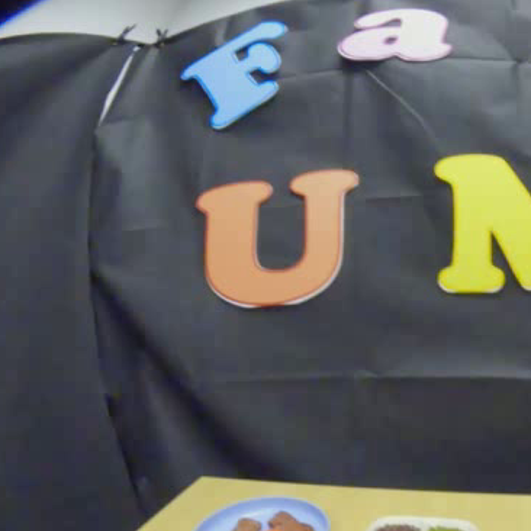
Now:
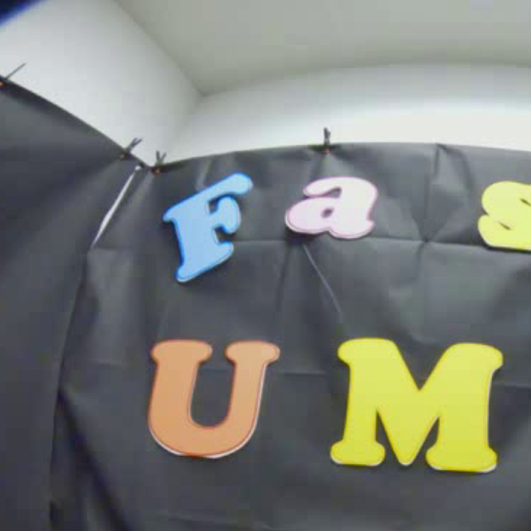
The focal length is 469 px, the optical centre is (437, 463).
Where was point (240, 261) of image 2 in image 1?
[289, 97]
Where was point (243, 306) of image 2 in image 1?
[302, 140]
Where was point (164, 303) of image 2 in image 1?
[202, 154]
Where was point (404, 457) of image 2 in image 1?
[527, 282]
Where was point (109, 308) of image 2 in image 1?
[134, 174]
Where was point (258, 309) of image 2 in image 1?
[323, 140]
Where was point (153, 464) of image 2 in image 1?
[220, 325]
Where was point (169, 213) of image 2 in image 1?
[187, 72]
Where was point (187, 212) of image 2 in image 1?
[211, 66]
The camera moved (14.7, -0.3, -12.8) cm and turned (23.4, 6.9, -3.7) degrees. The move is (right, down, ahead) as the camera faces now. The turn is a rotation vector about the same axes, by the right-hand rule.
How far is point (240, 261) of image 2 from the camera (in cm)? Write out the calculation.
Match in image 1: (289, 97)
Lens distortion: too large to triangulate
Depth ≈ 95.2 cm
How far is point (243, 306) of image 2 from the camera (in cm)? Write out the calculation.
Match in image 1: (302, 140)
Lens distortion: too large to triangulate
Depth ≈ 95.3 cm
